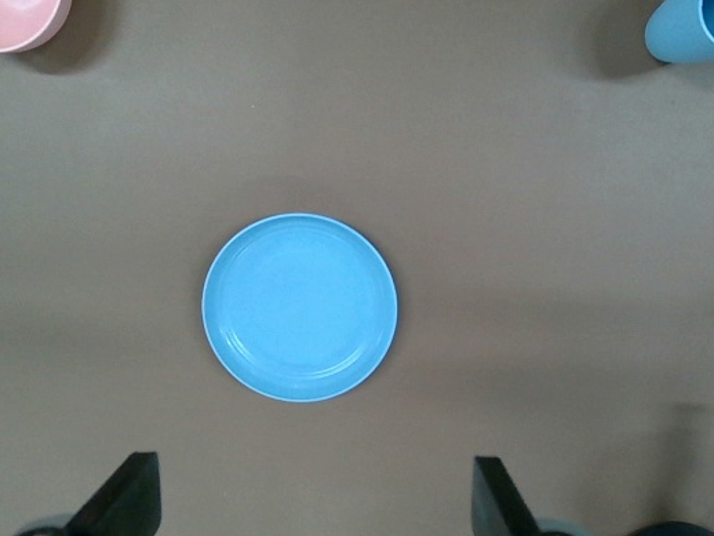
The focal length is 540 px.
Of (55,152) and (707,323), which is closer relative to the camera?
(55,152)

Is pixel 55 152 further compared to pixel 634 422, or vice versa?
pixel 634 422

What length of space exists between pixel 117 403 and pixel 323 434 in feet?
0.75

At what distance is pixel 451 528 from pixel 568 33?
0.55m

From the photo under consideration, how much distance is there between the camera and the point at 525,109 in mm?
529

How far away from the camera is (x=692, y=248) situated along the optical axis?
1.823 ft

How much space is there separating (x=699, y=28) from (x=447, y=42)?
0.694 feet

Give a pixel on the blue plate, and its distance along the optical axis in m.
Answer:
[299, 306], 0.559 m

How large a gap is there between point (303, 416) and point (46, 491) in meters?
0.31

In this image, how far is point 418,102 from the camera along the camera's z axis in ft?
1.73

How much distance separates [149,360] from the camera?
575 mm

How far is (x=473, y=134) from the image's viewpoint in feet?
1.75

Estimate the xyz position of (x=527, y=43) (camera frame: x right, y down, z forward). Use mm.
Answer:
(165, -218, 518)

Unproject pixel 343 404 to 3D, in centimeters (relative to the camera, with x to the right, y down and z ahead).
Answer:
(-1.4, 15.0, 58.6)

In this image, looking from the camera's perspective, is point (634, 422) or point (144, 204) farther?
point (634, 422)

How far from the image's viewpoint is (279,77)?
52.2 cm

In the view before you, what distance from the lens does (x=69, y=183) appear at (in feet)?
1.77

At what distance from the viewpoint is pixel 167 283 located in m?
0.56
